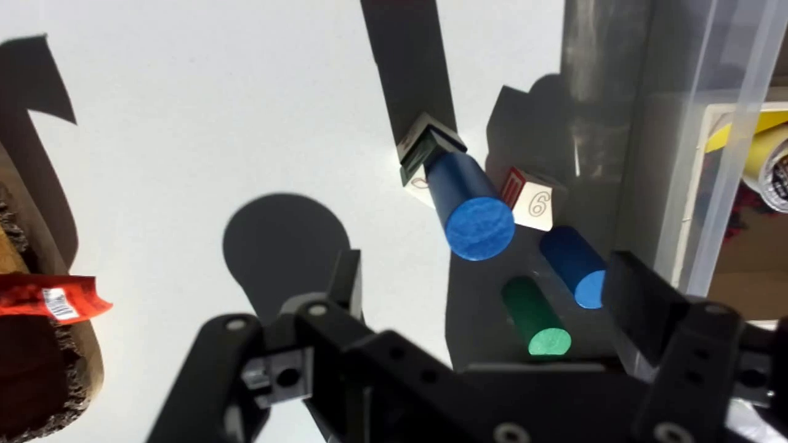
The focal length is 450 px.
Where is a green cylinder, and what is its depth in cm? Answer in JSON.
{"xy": [536, 316], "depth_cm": 30.5}
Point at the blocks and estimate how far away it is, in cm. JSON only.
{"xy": [422, 151], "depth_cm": 24.8}
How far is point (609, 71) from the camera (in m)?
0.280
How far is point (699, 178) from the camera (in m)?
0.238
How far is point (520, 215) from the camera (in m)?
0.287
